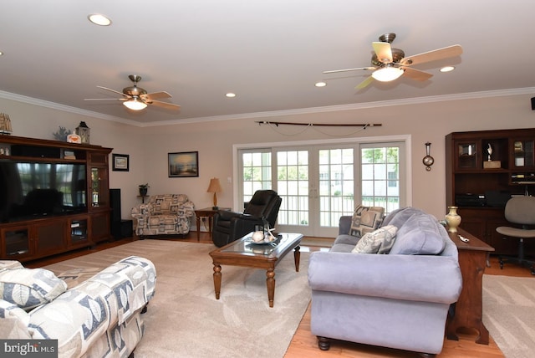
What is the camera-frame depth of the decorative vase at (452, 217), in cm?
259.3
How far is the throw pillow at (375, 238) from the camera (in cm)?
213.1
